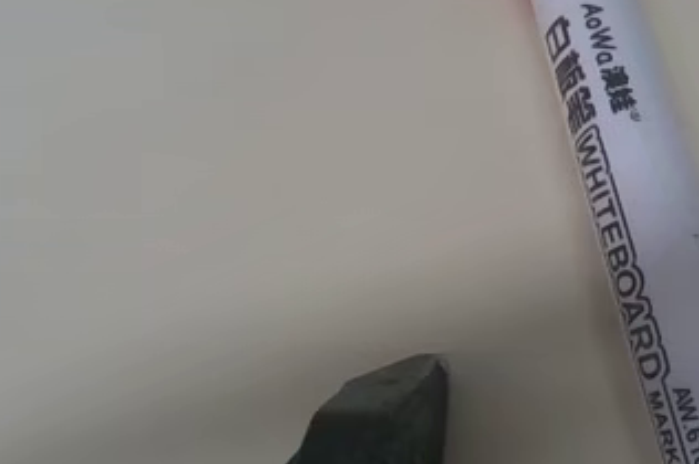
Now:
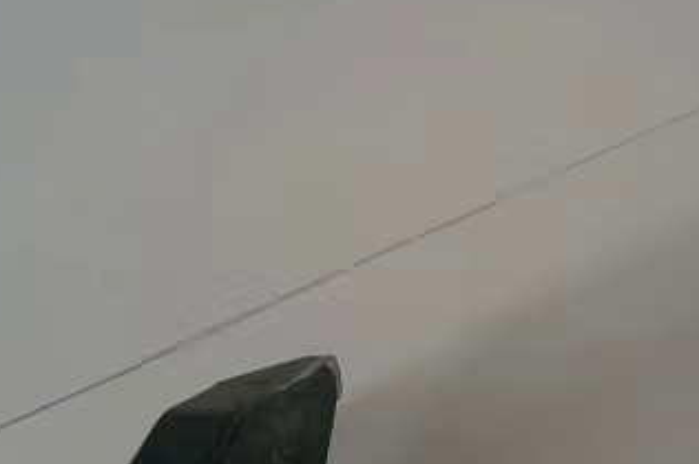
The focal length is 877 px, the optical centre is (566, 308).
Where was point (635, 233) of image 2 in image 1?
out of view
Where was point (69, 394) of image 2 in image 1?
out of view
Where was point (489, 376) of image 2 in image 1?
out of view
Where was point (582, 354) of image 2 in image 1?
out of view
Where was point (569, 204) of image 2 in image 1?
out of view
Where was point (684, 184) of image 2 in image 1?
out of view
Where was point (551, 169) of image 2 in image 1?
out of view
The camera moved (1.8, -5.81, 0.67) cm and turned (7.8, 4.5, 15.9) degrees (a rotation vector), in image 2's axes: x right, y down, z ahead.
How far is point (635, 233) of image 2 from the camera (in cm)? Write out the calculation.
Same point in image 1: out of view, so can't triangulate
Depth by eye ≈ 15.7 cm
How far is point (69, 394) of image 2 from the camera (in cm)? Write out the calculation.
Same point in image 1: out of view, so can't triangulate
Depth by eye ≈ 14.7 cm
